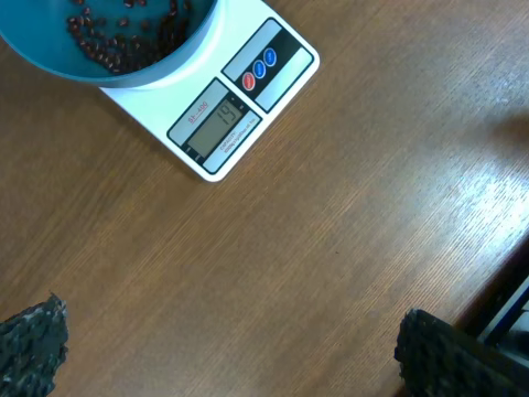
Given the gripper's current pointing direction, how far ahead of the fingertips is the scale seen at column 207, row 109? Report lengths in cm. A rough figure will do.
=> approx. 25 centimetres
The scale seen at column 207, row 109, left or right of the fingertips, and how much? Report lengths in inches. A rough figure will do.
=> 1 inch left
